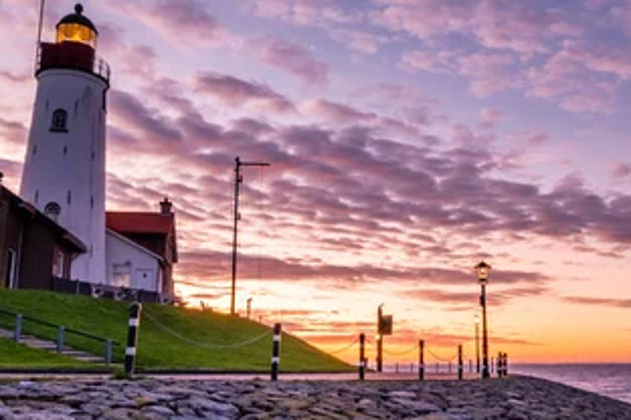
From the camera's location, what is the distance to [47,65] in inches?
1775

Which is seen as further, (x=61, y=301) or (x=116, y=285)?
(x=116, y=285)

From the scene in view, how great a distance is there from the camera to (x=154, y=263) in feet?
173

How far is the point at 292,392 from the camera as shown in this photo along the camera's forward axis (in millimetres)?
10790

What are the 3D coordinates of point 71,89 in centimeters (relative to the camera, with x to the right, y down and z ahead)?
(-1436, -708, 4497)

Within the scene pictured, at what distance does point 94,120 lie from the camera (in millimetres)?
45367

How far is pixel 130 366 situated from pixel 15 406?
18.8 feet

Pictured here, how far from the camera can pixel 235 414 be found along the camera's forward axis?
861 centimetres

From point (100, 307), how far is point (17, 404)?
1222 inches

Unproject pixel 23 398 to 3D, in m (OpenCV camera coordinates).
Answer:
(-3.07, 2.00, 7.95)

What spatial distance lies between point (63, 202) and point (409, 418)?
38.1 metres

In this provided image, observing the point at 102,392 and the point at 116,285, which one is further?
the point at 116,285

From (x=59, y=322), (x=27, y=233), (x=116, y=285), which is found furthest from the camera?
(x=116, y=285)

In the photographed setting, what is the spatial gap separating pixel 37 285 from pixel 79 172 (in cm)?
765

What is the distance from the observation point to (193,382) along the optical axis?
444 inches

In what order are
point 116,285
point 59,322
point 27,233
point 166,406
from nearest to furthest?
point 166,406
point 59,322
point 27,233
point 116,285

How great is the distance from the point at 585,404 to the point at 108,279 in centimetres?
3966

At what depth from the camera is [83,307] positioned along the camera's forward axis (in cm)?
3629

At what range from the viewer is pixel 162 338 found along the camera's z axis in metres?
33.5

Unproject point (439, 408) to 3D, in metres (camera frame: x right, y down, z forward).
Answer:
(1.95, 3.12, 11.46)

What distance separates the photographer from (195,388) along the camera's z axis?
1002 centimetres

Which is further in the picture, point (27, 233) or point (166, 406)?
point (27, 233)

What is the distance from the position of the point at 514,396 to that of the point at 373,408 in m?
5.70
